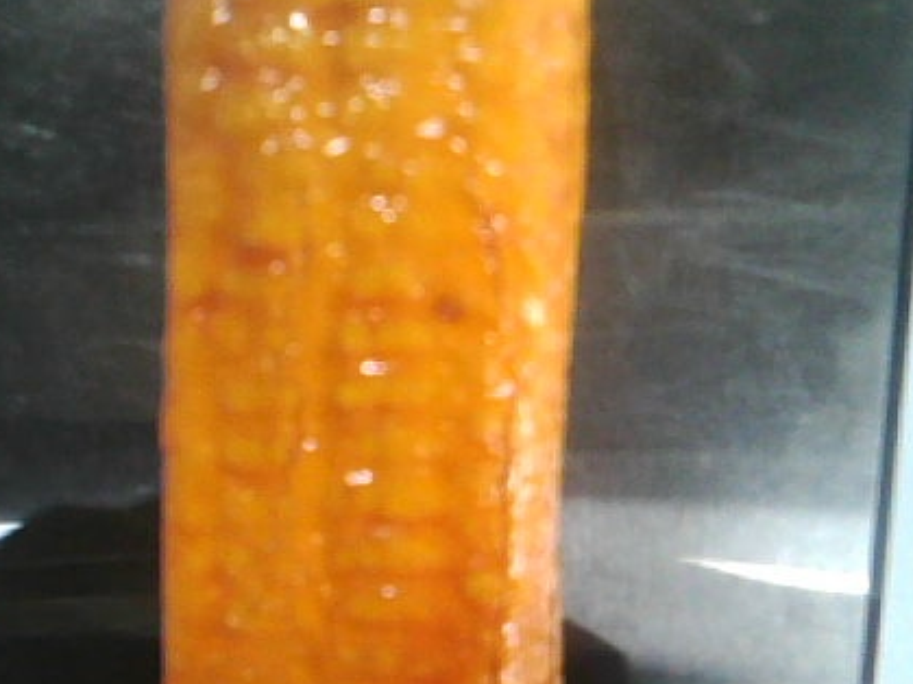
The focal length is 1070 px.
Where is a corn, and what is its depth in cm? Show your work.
Position in the image: (378, 153)
Endpoints: (166, 516), (556, 519)
Apparent size = √((556 − 166)² + (519 − 516)²) = 390 px
Physical size ≈ 3.4 cm
Depth = focal length × physical size / apparent size = 1070 × 3.4 / 390 = 9.3 cm
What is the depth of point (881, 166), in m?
0.116
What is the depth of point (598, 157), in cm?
11.9
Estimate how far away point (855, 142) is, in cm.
11.6
